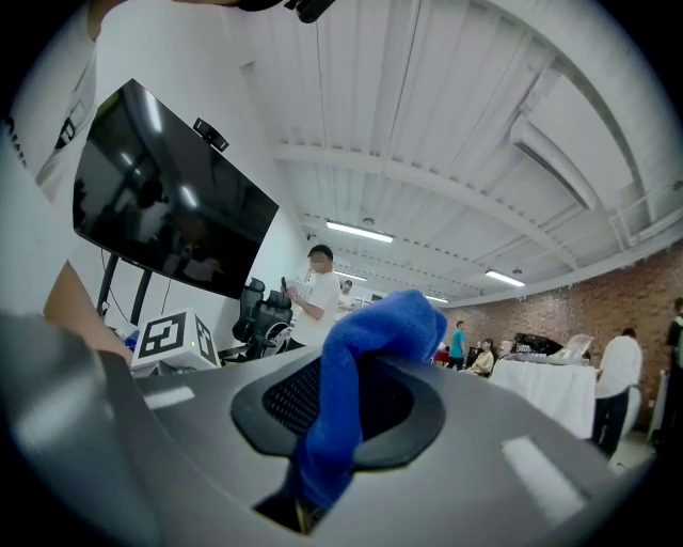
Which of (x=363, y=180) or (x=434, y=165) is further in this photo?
(x=363, y=180)

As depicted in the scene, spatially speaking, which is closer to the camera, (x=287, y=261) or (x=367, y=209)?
(x=367, y=209)

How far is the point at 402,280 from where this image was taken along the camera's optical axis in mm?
4898

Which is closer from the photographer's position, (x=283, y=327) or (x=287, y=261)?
(x=283, y=327)

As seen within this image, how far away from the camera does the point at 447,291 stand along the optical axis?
4.791m

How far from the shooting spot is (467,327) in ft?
13.879

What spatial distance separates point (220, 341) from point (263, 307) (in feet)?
2.814

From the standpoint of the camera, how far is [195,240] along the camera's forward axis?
0.668m

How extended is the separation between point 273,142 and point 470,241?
366.7 cm

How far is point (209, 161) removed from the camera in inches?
25.24

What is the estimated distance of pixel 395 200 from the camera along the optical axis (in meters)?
2.334

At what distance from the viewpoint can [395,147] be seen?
152.8cm

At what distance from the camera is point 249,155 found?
1453 mm

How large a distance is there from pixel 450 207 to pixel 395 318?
8.832 feet

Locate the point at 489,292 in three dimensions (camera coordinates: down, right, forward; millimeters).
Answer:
(735, 4533, 3952)

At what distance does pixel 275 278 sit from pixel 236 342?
4.364ft

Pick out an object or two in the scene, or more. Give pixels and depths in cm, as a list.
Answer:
- cloth (340,387): 7.1 cm

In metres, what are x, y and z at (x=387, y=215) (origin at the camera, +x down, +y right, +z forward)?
(-0.945, 0.797, 2.726)
